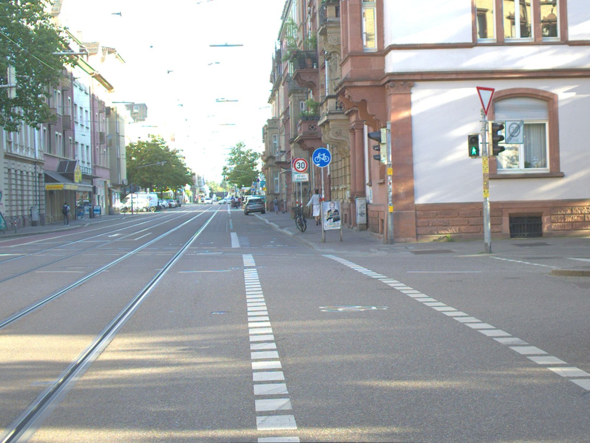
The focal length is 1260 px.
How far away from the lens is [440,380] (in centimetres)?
989

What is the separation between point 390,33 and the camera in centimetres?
3801

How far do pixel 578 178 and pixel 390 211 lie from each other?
20.7ft

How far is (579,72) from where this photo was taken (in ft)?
120

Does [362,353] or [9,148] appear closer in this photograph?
[362,353]

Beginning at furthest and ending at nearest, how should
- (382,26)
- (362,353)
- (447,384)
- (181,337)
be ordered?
(382,26)
(181,337)
(362,353)
(447,384)

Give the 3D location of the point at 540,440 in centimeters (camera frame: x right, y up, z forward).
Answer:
(149, -132, 765)

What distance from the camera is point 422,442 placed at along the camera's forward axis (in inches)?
300

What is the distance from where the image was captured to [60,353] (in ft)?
41.3

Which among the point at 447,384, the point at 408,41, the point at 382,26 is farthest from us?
the point at 382,26

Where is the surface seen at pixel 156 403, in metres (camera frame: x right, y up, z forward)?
(-1.02, -1.32, 9.25)

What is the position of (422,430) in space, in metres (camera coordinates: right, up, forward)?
(0.81, -1.32, 8.03)

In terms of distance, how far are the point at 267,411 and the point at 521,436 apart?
73.2 inches

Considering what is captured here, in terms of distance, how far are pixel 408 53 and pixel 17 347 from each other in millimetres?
24754

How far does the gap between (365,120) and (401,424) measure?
41.3m

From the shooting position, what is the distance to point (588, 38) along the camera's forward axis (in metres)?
36.5

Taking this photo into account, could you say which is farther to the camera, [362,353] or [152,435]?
[362,353]

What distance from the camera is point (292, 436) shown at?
25.6 ft

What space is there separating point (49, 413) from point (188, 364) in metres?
2.11

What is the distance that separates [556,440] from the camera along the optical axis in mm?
7653

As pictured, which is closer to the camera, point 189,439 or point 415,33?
point 189,439

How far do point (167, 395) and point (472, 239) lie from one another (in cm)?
2744

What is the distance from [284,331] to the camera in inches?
537
